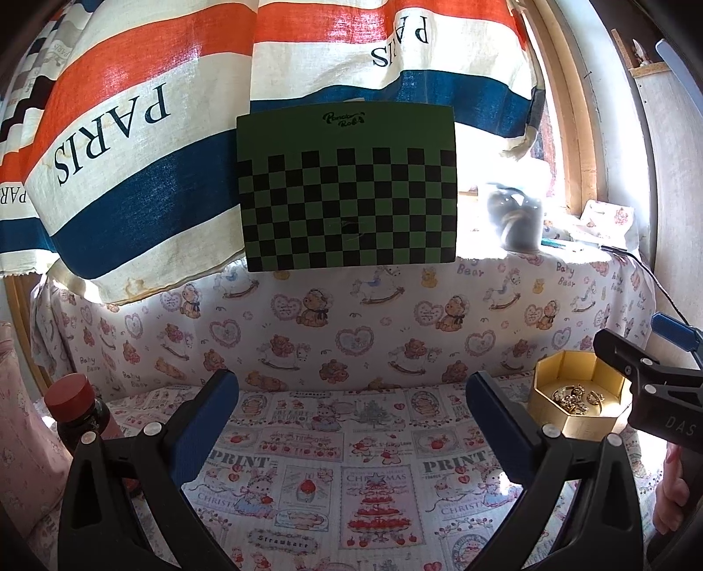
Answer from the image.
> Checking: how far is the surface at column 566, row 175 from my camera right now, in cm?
35 centimetres.
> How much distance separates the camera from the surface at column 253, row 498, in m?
0.14 metres.
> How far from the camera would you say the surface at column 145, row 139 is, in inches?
5 inches.
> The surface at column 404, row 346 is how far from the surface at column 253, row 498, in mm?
194 millimetres.
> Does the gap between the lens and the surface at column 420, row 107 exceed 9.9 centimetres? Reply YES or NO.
YES.
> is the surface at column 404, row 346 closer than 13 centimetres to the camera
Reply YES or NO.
NO.
